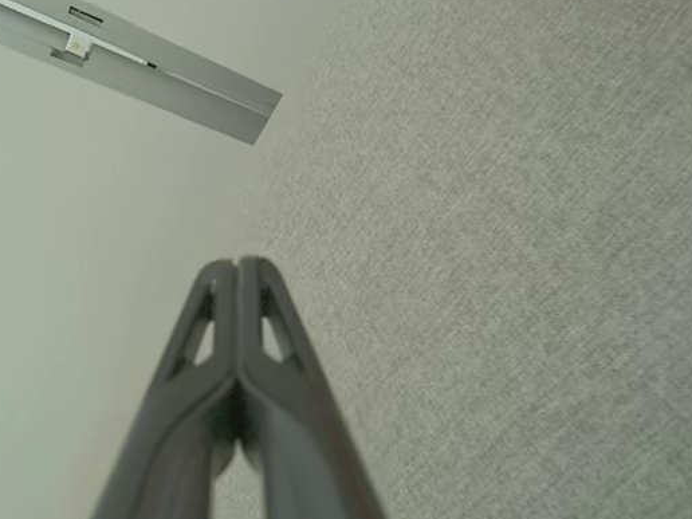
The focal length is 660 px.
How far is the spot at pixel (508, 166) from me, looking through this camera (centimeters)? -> 22.2 cm
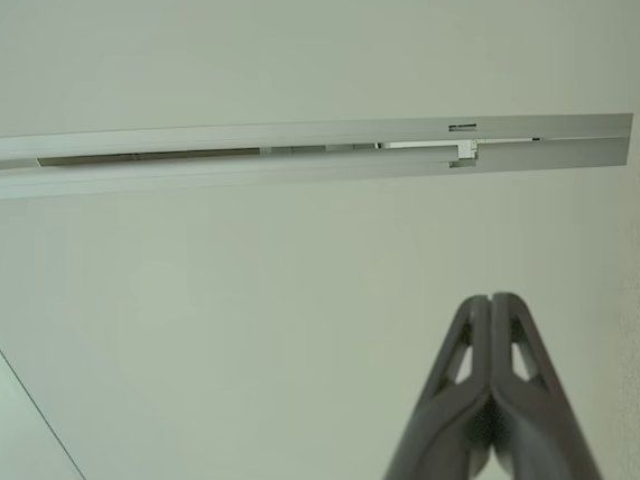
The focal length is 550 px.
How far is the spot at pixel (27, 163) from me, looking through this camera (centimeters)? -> 83.4 cm
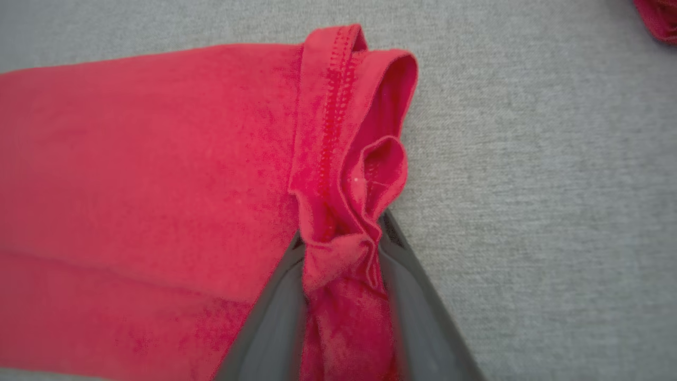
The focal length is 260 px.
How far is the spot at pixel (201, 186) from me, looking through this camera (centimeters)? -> 9.8 cm
